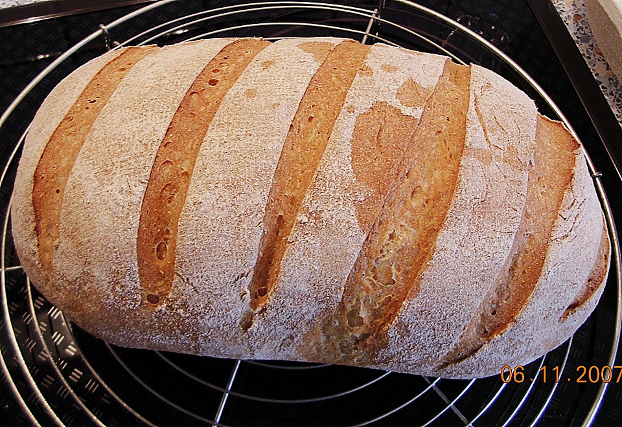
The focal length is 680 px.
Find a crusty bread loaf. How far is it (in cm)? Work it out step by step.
Position in the image: (311, 209)
Endpoints: (16, 178), (606, 237)
Size in the image = √((606 − 16)² + (237 − 178)²) = 593 px
Actual size ≈ 29.0 cm
Distance from the camera = focal length × actual size / size in the image = 680 × 29.0 / 593 = 33.3 cm
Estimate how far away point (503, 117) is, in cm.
34.7
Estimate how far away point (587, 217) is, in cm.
34.3
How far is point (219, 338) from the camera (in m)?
0.340
